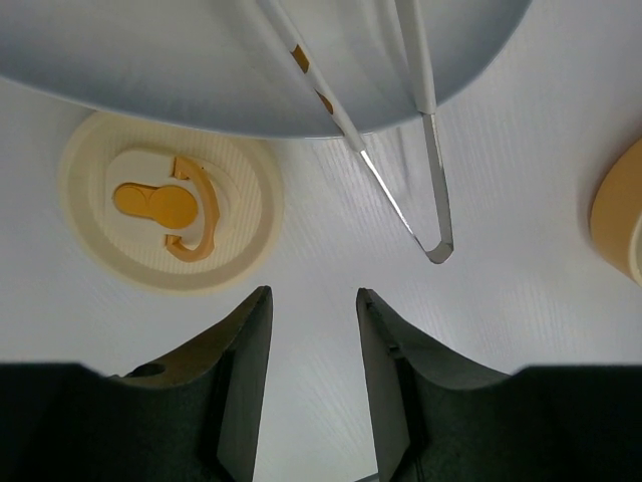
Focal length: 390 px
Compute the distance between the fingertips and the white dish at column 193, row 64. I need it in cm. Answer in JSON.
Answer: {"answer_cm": 12}
